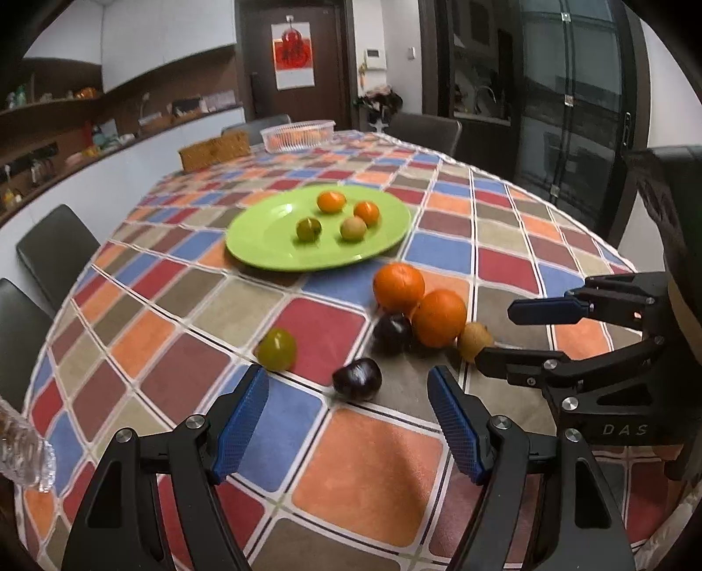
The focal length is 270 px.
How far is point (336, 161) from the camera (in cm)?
59.3
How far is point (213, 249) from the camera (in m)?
0.310
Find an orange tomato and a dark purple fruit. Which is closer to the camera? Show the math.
Orange tomato: pixel (330, 201), depth ≈ 32.8 cm
Dark purple fruit: pixel (359, 381), depth ≈ 14.7 cm
Depths: 14.7 < 32.8
Answer: dark purple fruit
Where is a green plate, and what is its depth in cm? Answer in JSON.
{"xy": [262, 236], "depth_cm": 30.7}
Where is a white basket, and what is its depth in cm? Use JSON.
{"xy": [301, 135], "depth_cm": 75.3}
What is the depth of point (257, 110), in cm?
179.7
